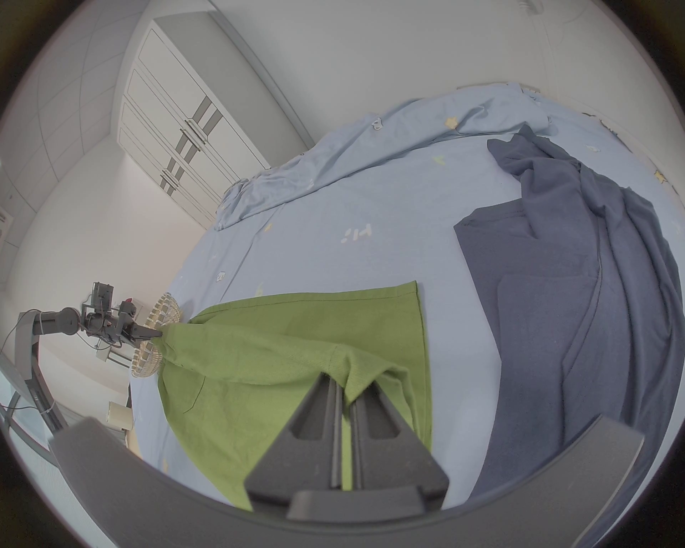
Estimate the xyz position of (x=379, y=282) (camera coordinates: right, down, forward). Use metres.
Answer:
(0.043, 0.009, 0.211)

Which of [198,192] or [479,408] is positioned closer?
[479,408]

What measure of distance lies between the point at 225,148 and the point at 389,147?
124.5 centimetres

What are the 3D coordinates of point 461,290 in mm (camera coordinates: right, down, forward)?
(115, 15, 160)

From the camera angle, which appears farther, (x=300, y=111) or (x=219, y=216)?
(x=300, y=111)

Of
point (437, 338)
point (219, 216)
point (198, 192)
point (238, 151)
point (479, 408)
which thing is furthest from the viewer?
point (198, 192)

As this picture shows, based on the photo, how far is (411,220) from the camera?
0.245m

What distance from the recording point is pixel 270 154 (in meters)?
1.058

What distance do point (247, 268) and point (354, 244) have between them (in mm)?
271

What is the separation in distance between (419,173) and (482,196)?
0.451ft

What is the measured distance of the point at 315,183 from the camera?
467 mm

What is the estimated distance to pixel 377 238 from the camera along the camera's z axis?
10.03 inches

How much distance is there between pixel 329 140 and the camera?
563 millimetres

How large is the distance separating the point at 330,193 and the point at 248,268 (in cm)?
26.0

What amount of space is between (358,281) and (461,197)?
0.624 feet

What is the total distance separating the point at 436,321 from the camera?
0.156 metres

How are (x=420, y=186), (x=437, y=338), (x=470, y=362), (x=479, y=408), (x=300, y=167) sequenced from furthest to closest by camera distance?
(x=300, y=167) → (x=420, y=186) → (x=437, y=338) → (x=470, y=362) → (x=479, y=408)

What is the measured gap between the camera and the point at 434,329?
15.3 cm

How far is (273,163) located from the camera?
42.35 inches

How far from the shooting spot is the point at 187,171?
1204 millimetres

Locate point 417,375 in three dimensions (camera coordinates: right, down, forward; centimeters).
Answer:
(6.2, 8.3, 13.5)

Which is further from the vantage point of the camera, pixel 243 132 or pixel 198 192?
pixel 198 192

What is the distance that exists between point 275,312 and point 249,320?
0.180ft
